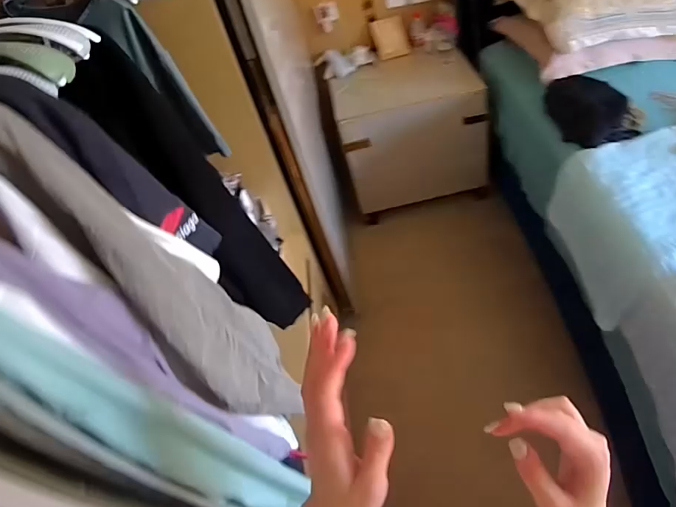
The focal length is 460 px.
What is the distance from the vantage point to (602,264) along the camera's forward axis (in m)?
1.067

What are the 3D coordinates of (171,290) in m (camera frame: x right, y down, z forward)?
(-0.160, 0.038, 0.418)

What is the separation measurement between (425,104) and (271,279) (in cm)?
111.4

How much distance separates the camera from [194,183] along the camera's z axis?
0.728 metres

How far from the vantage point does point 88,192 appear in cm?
37.0

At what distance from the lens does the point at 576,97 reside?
49.63 inches

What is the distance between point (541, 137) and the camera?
1297 mm

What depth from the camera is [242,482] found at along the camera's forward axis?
18.66 inches

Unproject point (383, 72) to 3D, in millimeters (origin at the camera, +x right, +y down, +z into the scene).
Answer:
(183, -731, 1743)

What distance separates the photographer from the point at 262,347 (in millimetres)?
620

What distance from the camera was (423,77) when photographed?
1.734 metres

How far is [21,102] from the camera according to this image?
33.1 cm

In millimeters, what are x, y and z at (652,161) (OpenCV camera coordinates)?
(918, -251, 1076)
